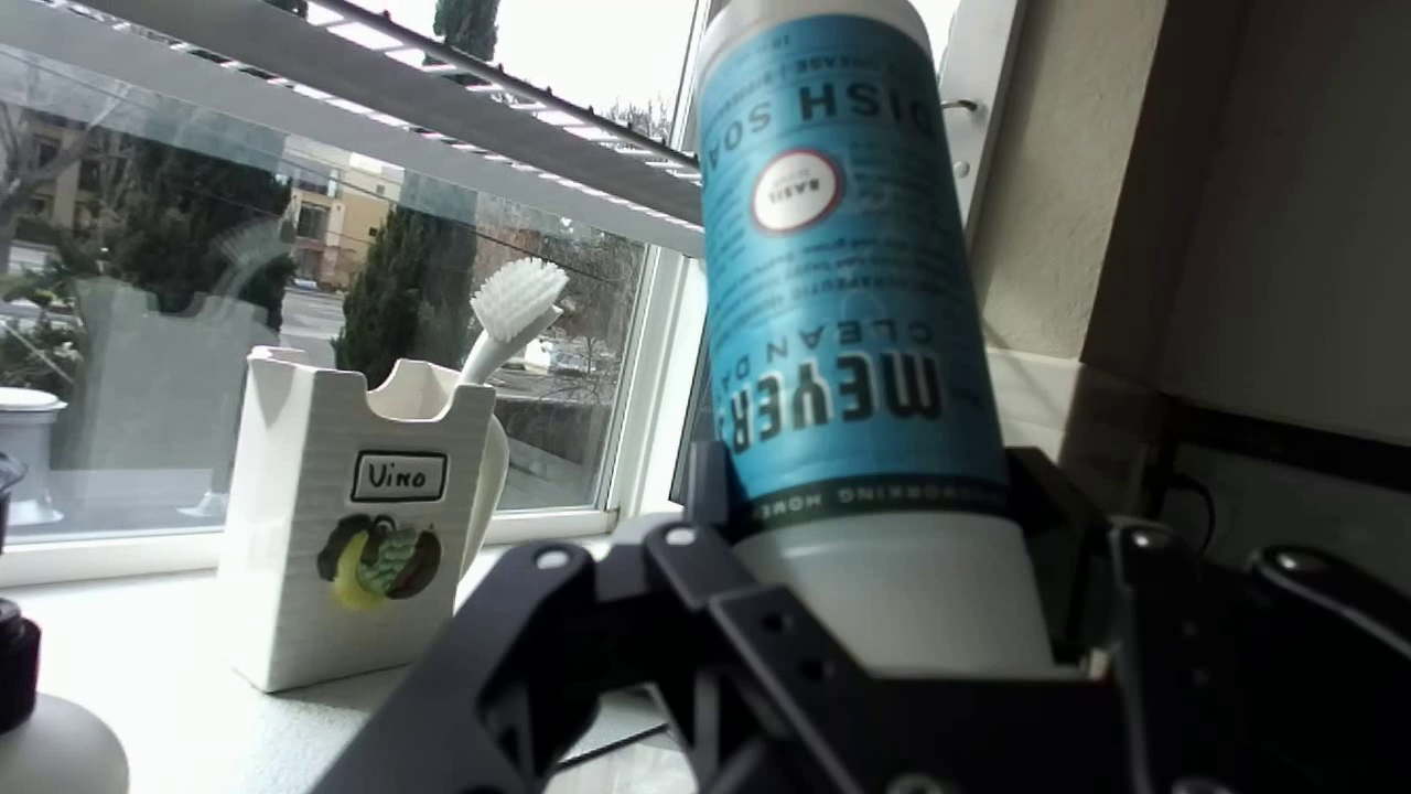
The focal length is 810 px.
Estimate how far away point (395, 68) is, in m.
0.330
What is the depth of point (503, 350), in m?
0.504
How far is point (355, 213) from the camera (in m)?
0.756
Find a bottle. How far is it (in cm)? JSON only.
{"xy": [850, 373], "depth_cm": 14.1}
